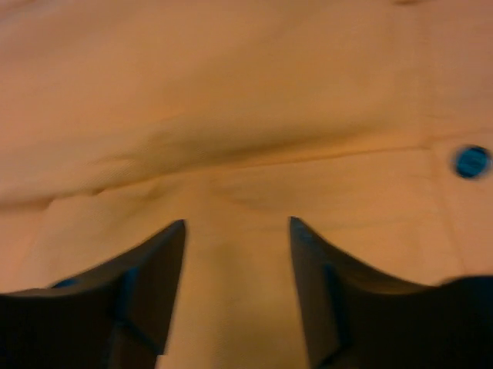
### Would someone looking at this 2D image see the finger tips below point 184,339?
No.

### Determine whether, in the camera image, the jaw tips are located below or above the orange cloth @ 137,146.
Below.

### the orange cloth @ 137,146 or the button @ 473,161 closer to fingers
The orange cloth.

